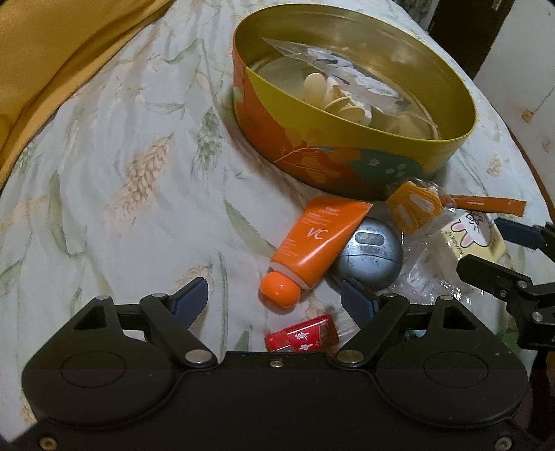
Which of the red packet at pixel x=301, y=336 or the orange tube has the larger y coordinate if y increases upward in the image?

the orange tube

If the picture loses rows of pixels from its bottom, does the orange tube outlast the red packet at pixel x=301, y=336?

yes

